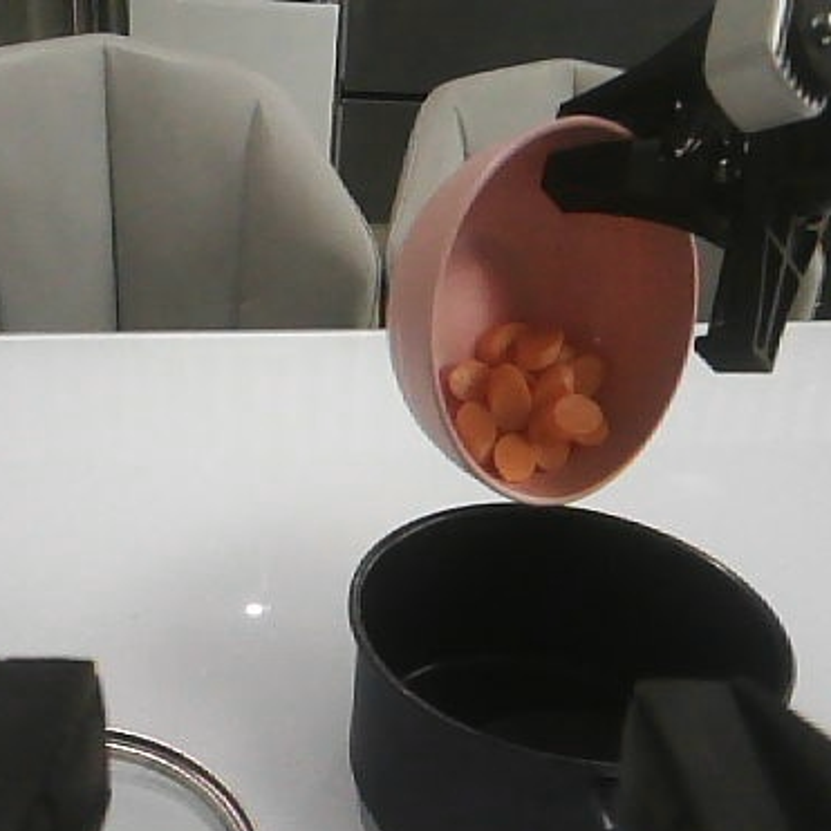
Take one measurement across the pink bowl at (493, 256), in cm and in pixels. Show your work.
Real size: about 12.5 cm
Opposite edges: (458, 170), (631, 457)
Size in the image = sqrt((631 - 458)^2 + (457 - 170)^2) = 335 px
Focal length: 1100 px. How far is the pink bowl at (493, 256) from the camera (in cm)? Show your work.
Depth = focal length * real size / size in the image = 1100 * 12.5 / 335 = 41.0 cm
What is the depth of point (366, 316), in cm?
109.0
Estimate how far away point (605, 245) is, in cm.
41.3
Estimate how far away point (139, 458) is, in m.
0.697
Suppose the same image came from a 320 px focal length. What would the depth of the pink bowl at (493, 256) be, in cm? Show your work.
Depth = focal length * real size / size in the image = 320 * 12.5 / 335 = 11.9 cm
